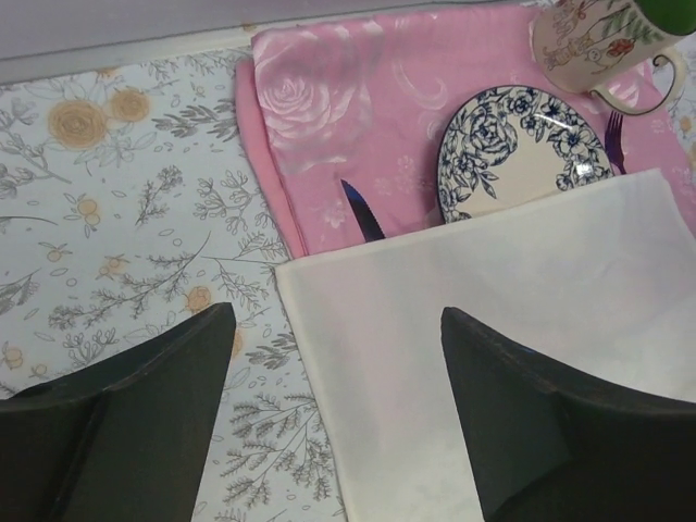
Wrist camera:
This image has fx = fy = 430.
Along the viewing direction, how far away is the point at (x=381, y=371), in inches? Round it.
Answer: Somewhere near 14 inches.
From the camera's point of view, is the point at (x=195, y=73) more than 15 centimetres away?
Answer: yes
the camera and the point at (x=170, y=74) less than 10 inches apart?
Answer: no
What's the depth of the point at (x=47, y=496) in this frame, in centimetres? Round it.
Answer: Depth: 6 centimetres.
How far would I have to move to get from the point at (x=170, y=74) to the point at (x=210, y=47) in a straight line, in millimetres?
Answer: ~44 millimetres
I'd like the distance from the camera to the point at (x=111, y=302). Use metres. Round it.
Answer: The camera is 0.32 metres from the point at (x=111, y=302).
